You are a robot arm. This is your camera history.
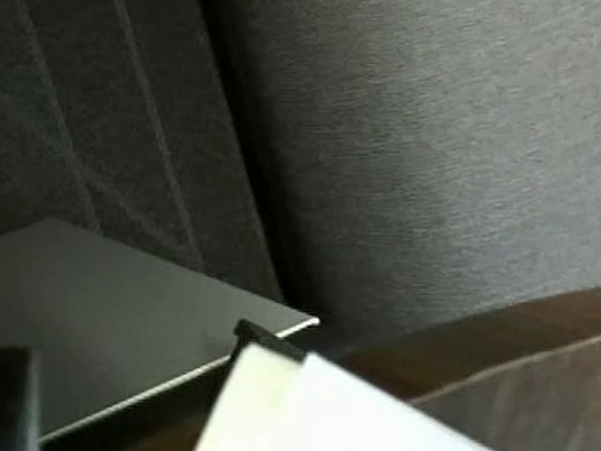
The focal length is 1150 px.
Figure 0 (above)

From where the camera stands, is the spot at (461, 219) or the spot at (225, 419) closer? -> spot at (225, 419)
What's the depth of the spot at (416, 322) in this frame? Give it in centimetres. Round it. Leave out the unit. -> 110
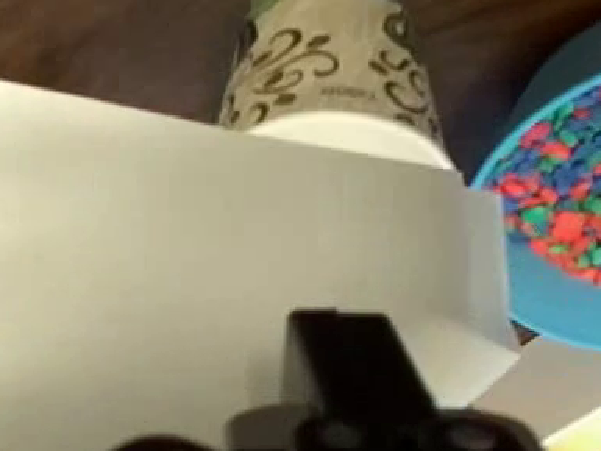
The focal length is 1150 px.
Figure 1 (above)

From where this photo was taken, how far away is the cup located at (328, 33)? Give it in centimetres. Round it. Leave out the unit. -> 39
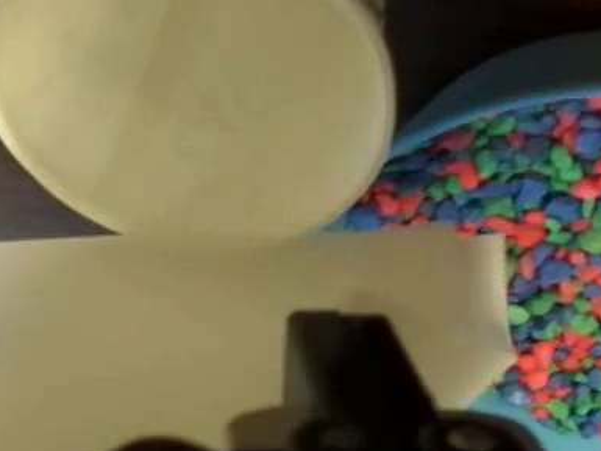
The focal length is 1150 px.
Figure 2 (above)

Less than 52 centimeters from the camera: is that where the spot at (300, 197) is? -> Yes.
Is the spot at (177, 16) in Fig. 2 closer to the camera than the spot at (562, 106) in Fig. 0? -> Yes.
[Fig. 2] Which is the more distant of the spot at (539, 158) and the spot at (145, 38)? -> spot at (539, 158)
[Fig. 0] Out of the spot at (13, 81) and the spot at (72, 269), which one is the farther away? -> spot at (13, 81)
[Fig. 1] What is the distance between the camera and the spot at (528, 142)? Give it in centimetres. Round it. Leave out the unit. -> 46
